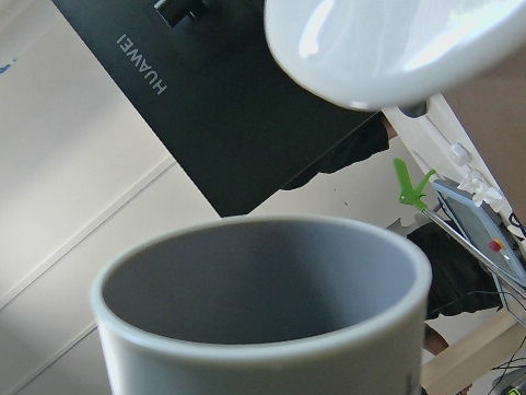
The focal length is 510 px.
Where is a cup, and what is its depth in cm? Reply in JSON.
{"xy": [246, 306], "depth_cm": 14.6}
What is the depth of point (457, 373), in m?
1.632
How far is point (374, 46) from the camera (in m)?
0.094
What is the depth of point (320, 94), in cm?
10.7
